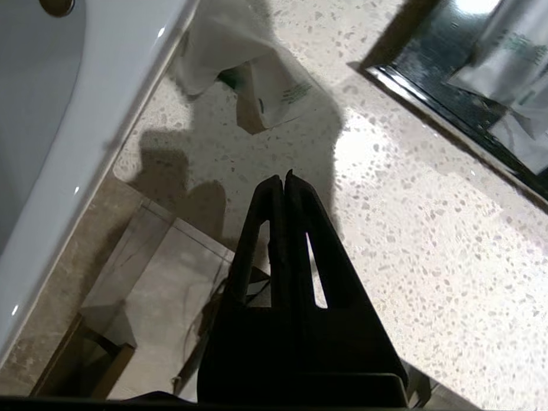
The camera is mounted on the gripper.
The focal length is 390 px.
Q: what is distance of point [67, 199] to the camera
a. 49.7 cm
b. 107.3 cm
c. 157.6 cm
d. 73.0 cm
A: a
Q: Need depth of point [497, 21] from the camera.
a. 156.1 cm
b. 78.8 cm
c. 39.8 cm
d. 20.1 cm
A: d
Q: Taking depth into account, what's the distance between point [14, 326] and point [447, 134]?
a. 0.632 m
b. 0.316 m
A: a
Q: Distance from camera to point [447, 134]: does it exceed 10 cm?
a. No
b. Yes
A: b
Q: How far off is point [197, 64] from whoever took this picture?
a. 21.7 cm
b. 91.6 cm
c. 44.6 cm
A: a
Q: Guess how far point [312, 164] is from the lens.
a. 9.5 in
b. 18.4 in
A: a
